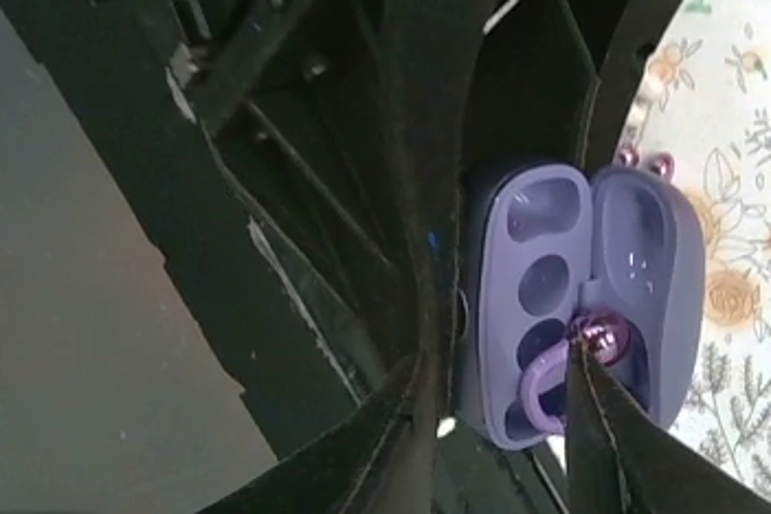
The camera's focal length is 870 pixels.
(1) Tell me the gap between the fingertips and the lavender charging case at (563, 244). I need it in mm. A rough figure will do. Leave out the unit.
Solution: 37
